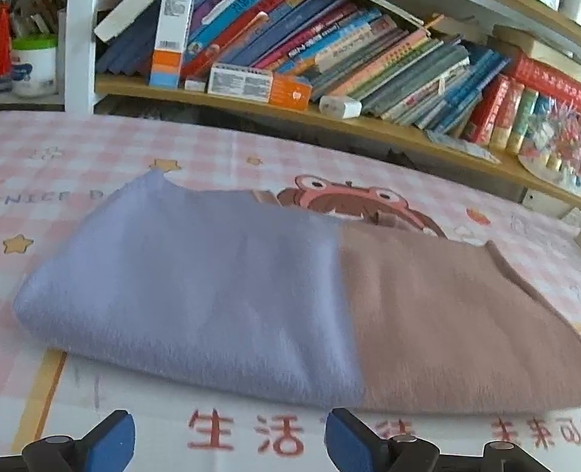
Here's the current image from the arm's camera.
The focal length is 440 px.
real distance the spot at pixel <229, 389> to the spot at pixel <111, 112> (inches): 20.7
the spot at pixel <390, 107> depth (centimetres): 68.0
